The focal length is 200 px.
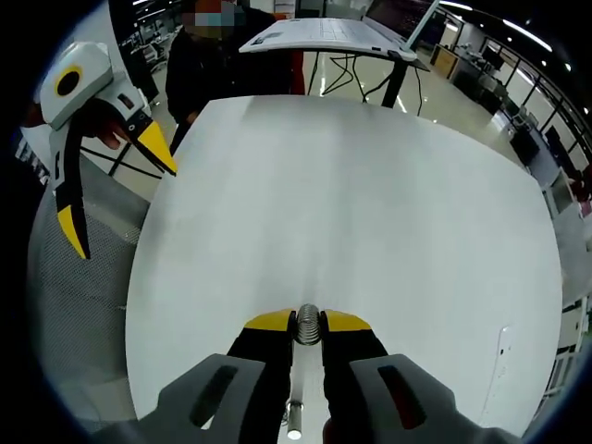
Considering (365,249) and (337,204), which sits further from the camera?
(337,204)

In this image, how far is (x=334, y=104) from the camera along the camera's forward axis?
32.6 centimetres

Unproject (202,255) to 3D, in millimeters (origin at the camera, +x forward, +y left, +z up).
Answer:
(204, 118, -34)

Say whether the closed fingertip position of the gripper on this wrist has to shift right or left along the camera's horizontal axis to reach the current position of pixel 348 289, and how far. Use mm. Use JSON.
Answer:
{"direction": "right", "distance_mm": 43}

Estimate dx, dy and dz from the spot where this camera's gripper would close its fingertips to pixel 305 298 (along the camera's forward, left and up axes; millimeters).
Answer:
(66, 2, -12)

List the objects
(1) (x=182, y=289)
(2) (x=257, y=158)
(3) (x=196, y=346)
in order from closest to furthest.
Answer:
(3) (x=196, y=346) → (1) (x=182, y=289) → (2) (x=257, y=158)

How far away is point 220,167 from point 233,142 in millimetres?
52

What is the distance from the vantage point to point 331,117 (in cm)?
30.8

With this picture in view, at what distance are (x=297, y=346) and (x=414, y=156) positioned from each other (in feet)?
1.07

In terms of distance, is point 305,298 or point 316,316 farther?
point 305,298

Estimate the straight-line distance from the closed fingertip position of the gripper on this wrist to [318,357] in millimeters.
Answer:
83

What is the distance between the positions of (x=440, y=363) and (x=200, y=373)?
0.27m

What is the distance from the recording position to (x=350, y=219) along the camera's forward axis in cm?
22.8

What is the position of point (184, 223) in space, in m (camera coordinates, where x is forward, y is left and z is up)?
(0.220, 0.153, 0.004)

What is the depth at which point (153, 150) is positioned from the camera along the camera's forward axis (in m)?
0.11

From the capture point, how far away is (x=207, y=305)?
182 millimetres

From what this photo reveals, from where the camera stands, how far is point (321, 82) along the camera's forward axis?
5.511ft

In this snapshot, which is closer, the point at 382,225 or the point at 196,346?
the point at 196,346

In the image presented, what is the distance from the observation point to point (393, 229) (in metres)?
0.22

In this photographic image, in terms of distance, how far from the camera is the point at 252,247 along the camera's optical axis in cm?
21.1

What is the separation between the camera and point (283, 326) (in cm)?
8.5

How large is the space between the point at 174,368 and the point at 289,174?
11.48 inches

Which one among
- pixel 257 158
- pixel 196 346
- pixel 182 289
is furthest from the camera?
pixel 257 158

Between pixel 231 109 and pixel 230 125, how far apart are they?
5.7cm

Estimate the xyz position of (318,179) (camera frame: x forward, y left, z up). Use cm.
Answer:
(24.9, -2.0, 6.0)

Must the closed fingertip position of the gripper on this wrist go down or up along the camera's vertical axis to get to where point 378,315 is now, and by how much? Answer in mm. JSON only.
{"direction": "down", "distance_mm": 35}

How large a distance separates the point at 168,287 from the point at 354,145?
1.067 feet
